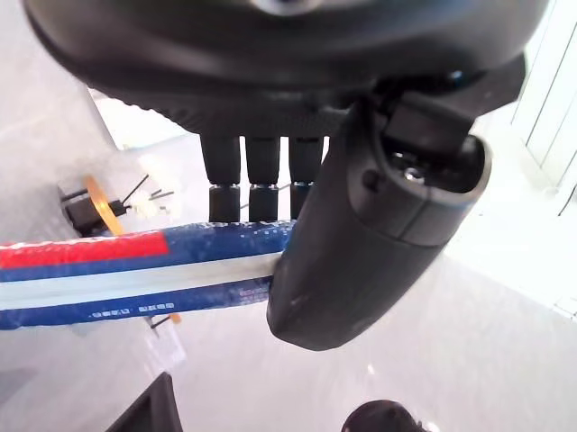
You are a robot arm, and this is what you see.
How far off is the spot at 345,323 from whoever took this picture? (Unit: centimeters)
7.8 centimeters
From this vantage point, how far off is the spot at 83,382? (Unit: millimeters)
549 millimeters
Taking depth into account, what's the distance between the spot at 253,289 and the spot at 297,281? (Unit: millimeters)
32 millimeters
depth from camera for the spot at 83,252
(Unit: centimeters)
9.9 centimeters
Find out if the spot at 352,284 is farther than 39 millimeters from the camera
yes
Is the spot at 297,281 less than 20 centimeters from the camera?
yes
